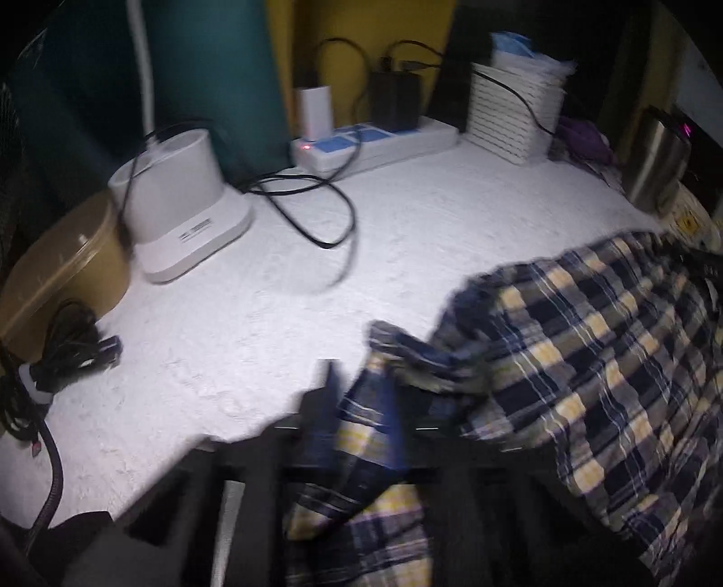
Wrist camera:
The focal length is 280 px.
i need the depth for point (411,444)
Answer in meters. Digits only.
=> 0.070
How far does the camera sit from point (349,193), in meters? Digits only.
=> 0.221
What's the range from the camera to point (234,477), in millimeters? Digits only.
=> 60
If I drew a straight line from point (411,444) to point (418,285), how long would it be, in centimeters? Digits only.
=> 10.5
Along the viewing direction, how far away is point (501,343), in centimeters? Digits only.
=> 12.8
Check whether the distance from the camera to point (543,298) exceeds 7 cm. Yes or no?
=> yes
